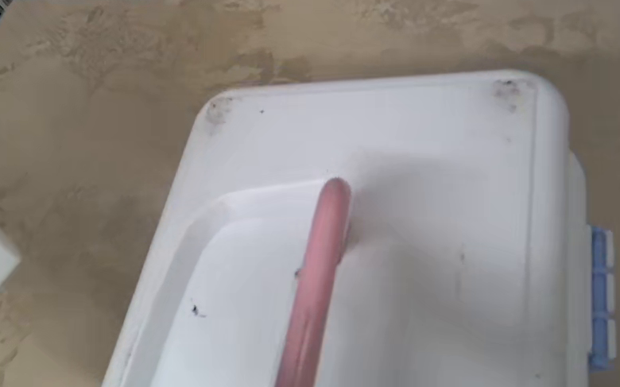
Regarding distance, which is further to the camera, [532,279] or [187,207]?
[187,207]

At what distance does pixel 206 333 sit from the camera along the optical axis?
0.179 m

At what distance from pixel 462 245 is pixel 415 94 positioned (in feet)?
0.193

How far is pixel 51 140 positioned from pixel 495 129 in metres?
0.410

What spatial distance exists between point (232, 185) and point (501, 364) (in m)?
0.105

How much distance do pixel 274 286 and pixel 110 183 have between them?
0.278 meters

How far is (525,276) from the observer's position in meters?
0.162

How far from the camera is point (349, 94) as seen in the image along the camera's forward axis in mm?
213

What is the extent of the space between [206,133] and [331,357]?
0.346 feet

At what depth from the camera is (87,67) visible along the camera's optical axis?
509 mm

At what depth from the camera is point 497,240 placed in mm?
169

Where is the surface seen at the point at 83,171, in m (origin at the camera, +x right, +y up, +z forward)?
(-0.195, 0.018, 0.433)

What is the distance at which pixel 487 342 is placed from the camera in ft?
0.508

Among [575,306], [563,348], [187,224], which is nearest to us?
[563,348]

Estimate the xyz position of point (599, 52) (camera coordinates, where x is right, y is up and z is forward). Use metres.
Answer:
(0.159, 0.075, 0.349)

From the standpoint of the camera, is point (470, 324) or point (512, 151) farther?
point (512, 151)

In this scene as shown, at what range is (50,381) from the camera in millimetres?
336

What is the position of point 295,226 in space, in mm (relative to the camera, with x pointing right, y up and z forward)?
(-7, -11, 194)

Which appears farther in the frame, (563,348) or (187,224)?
(187,224)

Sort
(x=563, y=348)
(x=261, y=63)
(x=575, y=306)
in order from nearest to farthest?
(x=563, y=348) < (x=575, y=306) < (x=261, y=63)

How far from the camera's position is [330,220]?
160 millimetres

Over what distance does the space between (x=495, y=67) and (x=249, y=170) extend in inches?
8.50

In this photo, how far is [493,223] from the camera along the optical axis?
6.76 inches
